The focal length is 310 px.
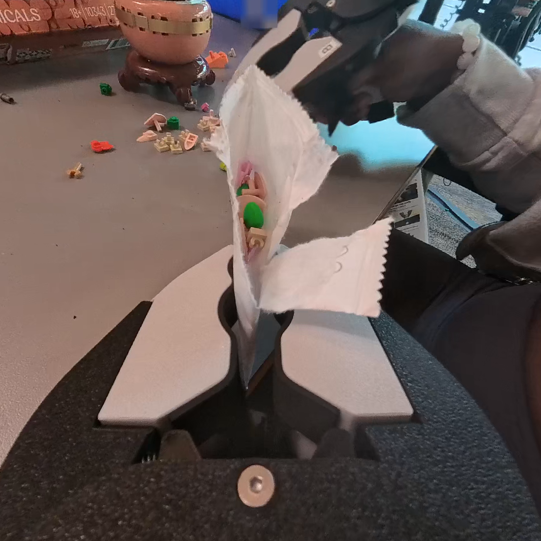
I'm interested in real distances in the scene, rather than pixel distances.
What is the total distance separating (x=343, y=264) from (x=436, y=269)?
1.079 ft

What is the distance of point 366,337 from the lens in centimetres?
8.3

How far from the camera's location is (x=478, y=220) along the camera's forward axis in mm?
1529

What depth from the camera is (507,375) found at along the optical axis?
217mm

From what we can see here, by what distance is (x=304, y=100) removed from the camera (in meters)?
0.21

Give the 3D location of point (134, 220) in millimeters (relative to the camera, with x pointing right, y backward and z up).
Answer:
(-82, -184, 30)

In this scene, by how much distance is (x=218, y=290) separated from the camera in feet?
0.32

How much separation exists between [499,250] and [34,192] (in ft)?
1.31

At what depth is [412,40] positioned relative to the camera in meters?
0.23

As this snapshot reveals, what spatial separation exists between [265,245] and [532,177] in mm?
304

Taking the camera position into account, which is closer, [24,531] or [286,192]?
[24,531]

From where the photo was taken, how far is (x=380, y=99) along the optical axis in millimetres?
253

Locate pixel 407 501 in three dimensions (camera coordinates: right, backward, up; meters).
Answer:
(0.021, -0.049, -0.035)

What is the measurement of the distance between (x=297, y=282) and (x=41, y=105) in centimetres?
29.3

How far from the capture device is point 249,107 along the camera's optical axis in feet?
0.33

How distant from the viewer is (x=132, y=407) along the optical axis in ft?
0.21

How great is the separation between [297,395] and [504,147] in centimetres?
30.2

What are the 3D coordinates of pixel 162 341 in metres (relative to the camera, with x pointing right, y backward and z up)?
(-0.028, -0.080, -0.019)

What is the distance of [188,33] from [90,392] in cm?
29.6
